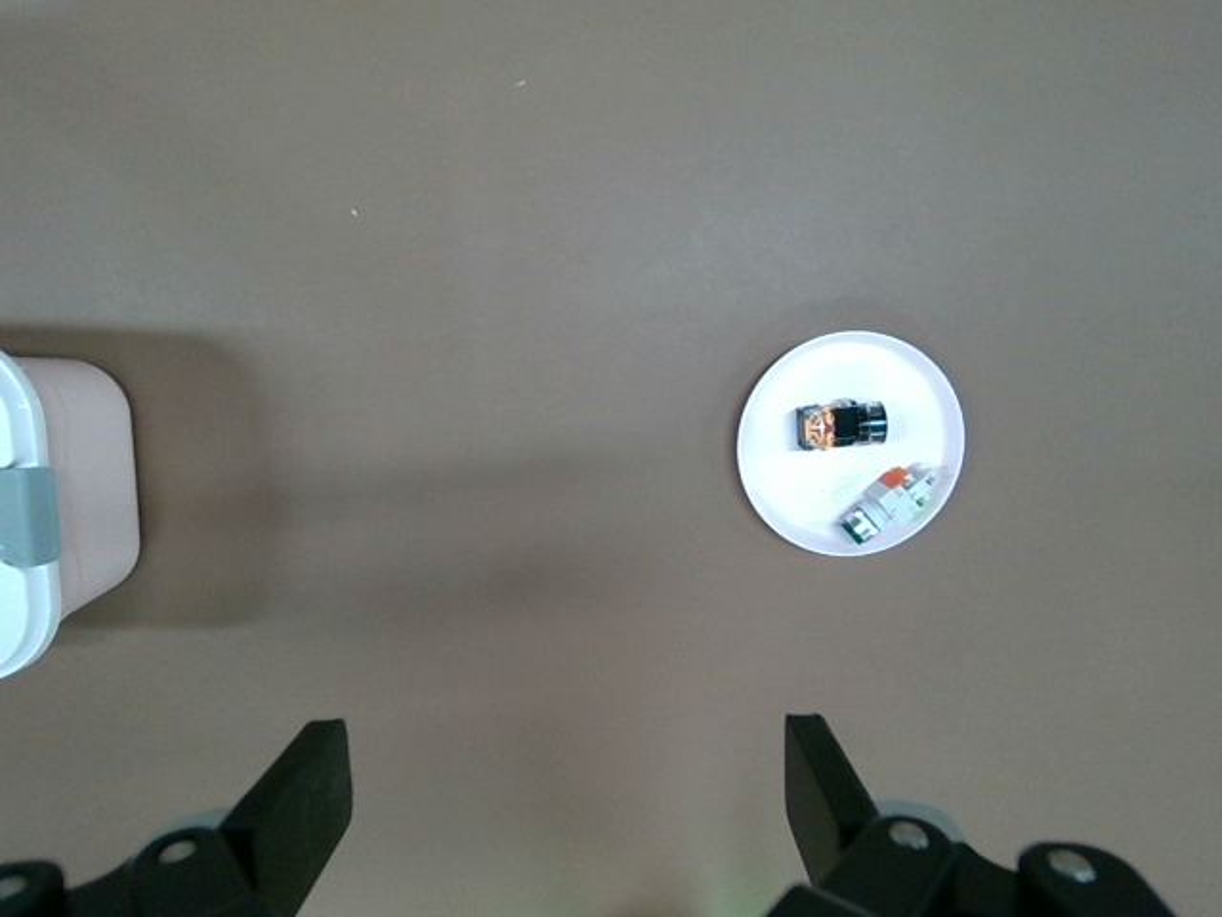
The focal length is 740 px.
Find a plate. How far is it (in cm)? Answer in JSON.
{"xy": [799, 491], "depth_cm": 62.0}
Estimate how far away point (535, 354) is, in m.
0.608
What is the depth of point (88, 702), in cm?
66.3
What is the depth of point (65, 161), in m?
0.589
